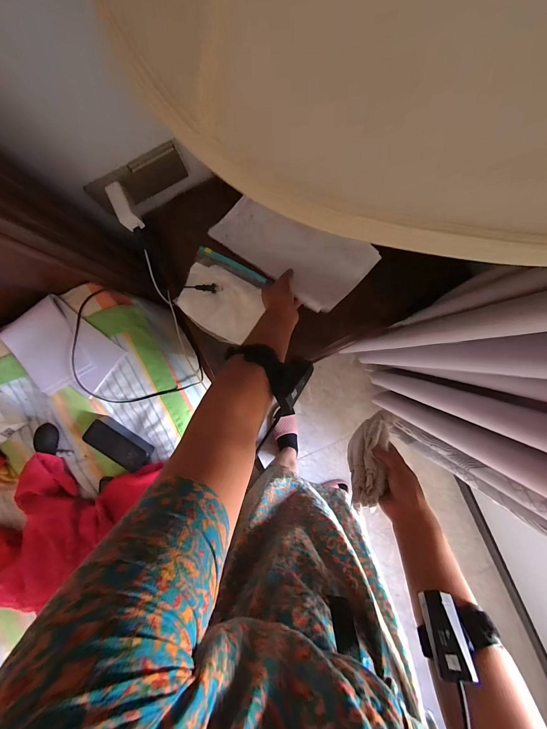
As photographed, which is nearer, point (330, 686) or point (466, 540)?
point (330, 686)

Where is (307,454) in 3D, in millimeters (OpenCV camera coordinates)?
(144, 386, 1223)

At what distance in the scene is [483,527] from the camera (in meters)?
1.20

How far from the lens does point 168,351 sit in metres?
0.75

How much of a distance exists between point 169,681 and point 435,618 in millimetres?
307

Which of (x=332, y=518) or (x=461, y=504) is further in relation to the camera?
(x=461, y=504)

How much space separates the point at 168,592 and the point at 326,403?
3.654 ft

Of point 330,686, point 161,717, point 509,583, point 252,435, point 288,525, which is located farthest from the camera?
point 509,583

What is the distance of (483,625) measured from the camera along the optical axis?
314 millimetres

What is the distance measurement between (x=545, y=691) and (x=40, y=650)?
2.17 meters

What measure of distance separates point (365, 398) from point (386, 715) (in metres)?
1.06

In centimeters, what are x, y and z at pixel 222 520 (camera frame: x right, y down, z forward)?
(-4.0, 12.4, 22.6)

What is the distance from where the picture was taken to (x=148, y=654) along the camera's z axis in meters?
0.13

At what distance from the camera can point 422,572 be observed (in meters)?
0.38

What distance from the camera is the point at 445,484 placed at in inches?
50.47

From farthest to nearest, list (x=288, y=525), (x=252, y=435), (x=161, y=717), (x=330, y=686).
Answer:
1. (x=288, y=525)
2. (x=252, y=435)
3. (x=330, y=686)
4. (x=161, y=717)

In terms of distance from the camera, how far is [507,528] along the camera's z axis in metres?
1.11

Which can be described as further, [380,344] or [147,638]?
[380,344]

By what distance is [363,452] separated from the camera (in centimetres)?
52.1

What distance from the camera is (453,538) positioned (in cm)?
127.0

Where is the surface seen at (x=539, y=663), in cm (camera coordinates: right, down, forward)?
(117.7, 132.6, 126.9)

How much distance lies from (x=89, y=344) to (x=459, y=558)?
5.477 feet

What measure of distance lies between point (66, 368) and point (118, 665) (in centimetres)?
60.5
